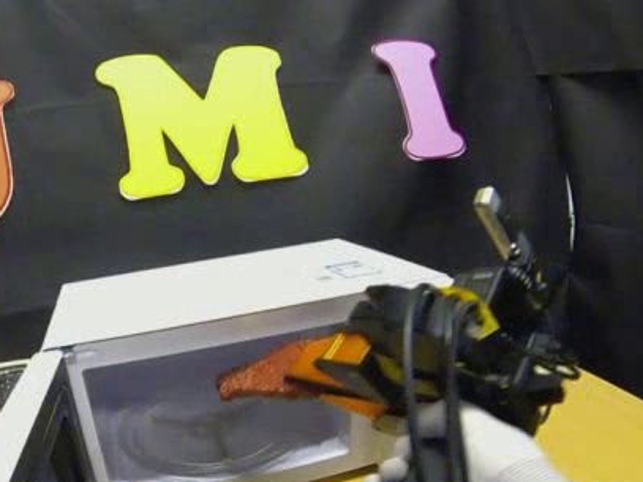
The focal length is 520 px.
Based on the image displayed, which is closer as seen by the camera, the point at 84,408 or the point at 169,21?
the point at 84,408

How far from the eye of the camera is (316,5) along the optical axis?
0.96 metres

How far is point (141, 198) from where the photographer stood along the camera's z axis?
79.1 cm

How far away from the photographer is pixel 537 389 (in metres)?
0.26

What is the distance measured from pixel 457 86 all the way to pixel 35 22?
86.1 centimetres

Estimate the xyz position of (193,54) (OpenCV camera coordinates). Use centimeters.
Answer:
(-19.9, -38.9, 84.5)

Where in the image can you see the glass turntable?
(210, 438)

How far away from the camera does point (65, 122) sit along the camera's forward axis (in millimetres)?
726

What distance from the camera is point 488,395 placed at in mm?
272

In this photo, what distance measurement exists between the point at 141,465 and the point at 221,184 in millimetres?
560

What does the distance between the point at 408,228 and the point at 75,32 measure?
2.468 ft

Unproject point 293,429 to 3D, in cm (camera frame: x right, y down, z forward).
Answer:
(-2.2, 23.6, 53.2)

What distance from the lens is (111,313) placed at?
1.431 ft

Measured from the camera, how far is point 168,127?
2.681 ft

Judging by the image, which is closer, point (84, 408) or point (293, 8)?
point (84, 408)

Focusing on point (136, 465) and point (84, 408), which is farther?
point (136, 465)

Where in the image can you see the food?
(270, 373)

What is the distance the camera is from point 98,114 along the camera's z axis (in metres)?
0.76

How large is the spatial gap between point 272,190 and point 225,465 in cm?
57.7
